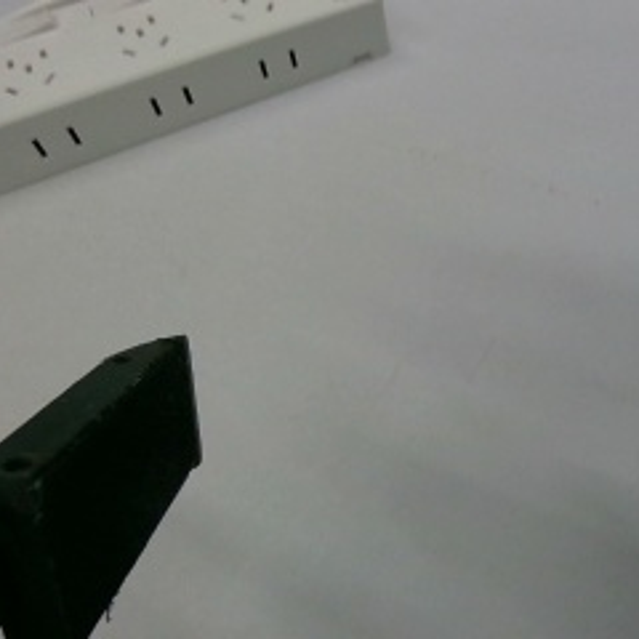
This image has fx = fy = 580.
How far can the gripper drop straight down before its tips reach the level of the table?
1.2 inches

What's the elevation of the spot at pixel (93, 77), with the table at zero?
0.9 inches

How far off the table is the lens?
4.9 inches

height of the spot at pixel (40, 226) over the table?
0.0 inches

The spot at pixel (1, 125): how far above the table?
0.9 inches

